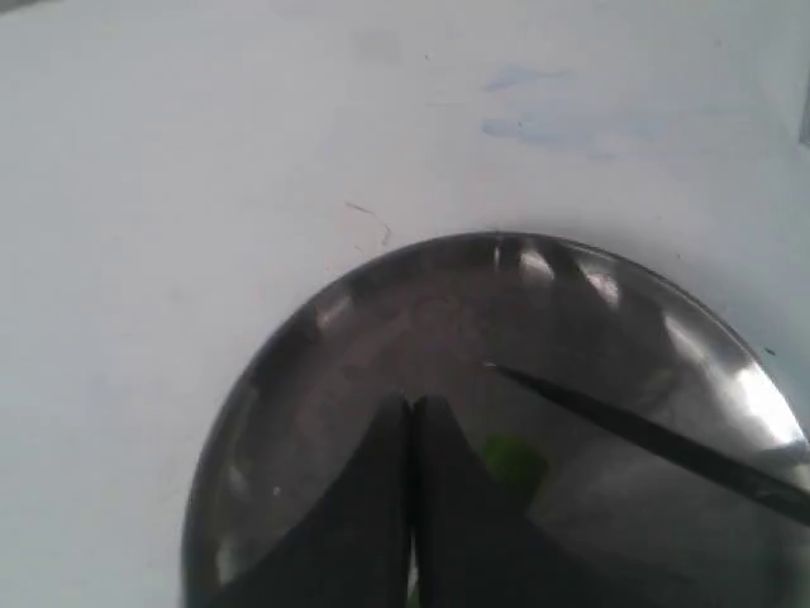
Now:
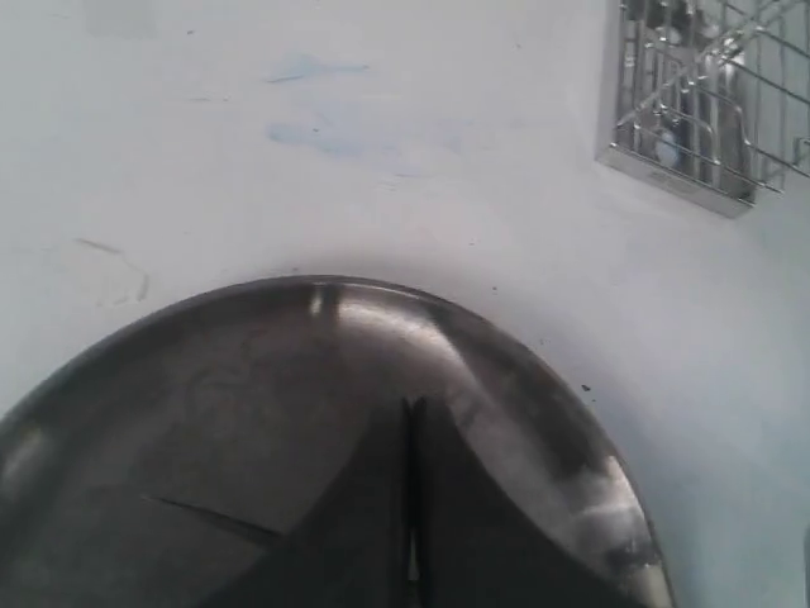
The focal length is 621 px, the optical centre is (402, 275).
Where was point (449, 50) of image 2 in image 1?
[649, 51]
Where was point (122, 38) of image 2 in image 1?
[381, 64]
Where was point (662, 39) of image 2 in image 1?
out of view
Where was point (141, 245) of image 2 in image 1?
[385, 207]
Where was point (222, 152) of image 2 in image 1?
[446, 142]
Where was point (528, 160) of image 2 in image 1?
[722, 144]
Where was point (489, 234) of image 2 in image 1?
[675, 209]
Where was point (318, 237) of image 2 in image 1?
[516, 206]
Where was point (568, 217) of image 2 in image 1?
[763, 195]
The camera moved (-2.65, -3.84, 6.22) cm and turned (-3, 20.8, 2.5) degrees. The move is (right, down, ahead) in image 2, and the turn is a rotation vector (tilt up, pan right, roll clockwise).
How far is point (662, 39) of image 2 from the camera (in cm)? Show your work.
Match in image 1: out of view, so can't triangulate
Estimated depth ≈ 39.6 cm
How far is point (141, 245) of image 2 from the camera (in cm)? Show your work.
Match in image 1: (385, 207)
Lens distortion: small
With the camera's turn undone = (385, 207) rotated by (3, -20.8, -2.5) degrees = (141, 173)
Disparity in y = 173 − 245 = -72 px
Pixels from centre = 173 − 275 = -102 px
Depth = (focal length × move down − pixels from centre × move ahead) / disparity = (621 × (-3.84) − (-102) × 6.22) / (-72) = (-2384.64 − (-634.44)) / (-72) = -1750.2 / (-72) = 24.3 cm
